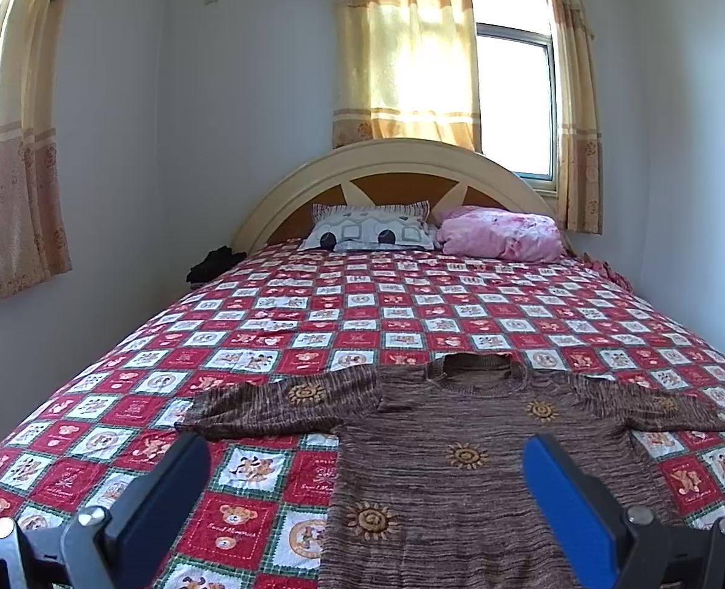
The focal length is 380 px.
which nearer the spot at pixel column 481, row 523 vs the spot at pixel column 357, row 203: The spot at pixel column 481, row 523.
extra depth of the spot at pixel column 131, row 93 over the spot at pixel column 235, row 400: 103.5 cm.
Distance (the spot at pixel column 235, row 400, the spot at pixel column 539, row 571): 48.9 cm.
range to the spot at pixel column 267, row 322: 90.1 cm.
